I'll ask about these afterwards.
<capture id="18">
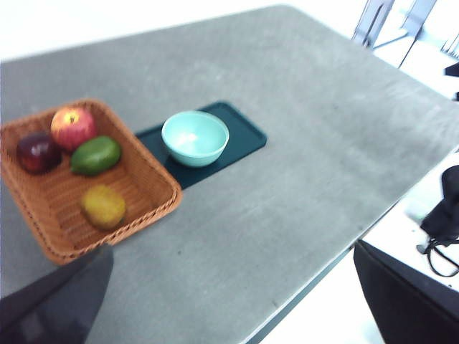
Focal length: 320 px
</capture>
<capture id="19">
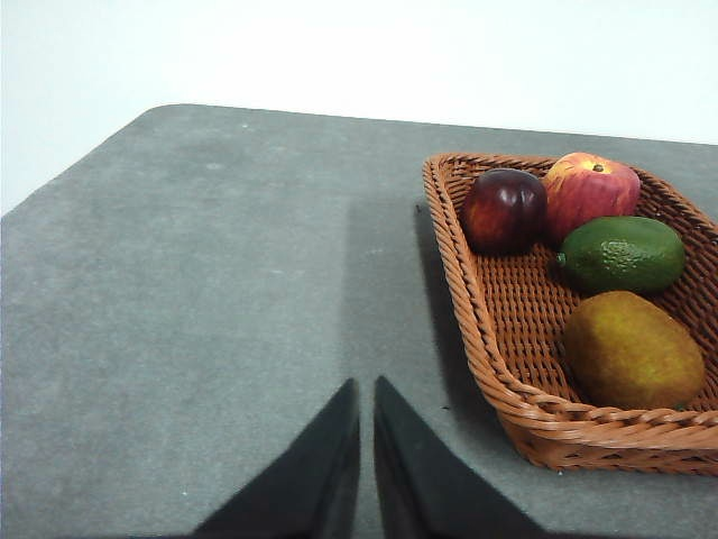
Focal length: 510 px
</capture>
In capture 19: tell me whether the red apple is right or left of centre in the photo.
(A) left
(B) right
(B)
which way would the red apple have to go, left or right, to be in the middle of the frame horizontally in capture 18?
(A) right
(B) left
(A)
